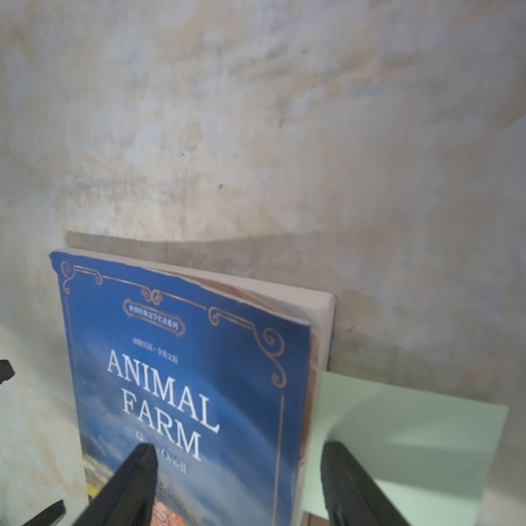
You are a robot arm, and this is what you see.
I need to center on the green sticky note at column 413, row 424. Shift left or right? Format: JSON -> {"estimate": "right"}
